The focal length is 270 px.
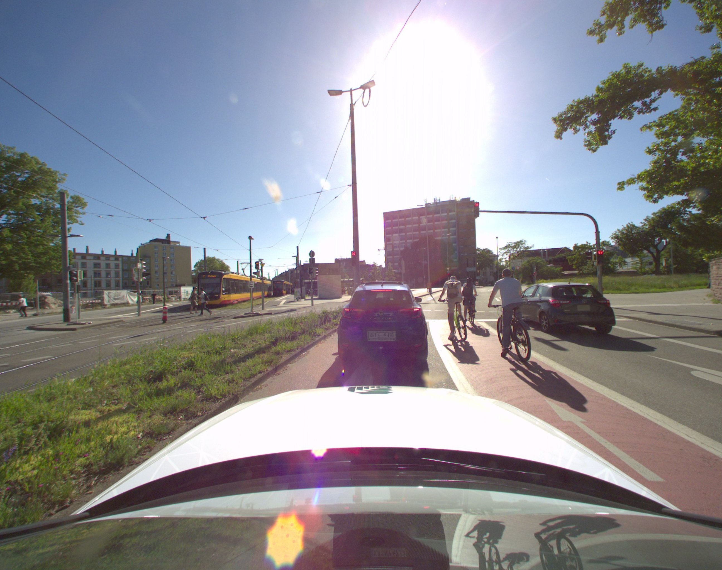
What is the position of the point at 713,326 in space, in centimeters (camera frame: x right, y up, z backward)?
(1020, -125, -792)

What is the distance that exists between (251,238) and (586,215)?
1934cm

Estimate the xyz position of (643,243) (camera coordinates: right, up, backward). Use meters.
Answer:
(42.95, 6.14, -41.83)

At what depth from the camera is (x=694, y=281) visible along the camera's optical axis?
26528 mm

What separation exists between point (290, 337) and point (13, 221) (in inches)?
2029

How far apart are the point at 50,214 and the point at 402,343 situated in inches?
2153

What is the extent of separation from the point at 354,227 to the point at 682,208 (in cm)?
1503

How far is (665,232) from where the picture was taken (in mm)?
13170

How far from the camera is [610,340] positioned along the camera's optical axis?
6891 mm

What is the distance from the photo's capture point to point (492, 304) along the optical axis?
6220 mm

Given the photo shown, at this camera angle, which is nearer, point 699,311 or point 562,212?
point 699,311

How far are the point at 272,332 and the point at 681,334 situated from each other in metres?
11.1

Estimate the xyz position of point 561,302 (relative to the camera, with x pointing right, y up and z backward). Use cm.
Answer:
(563, -53, -779)

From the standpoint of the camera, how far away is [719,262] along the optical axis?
14066mm

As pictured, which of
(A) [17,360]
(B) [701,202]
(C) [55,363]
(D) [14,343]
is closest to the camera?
(C) [55,363]

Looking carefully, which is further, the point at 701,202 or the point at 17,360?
the point at 701,202

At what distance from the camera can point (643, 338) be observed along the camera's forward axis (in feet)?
23.1

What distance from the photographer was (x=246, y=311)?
18926 millimetres

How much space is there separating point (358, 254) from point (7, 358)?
1214cm

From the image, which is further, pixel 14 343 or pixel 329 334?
pixel 14 343

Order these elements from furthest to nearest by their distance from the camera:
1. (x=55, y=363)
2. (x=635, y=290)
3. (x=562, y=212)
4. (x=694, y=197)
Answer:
(x=635, y=290), (x=562, y=212), (x=694, y=197), (x=55, y=363)

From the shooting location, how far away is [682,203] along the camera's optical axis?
39.2 ft

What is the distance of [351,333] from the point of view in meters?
5.16
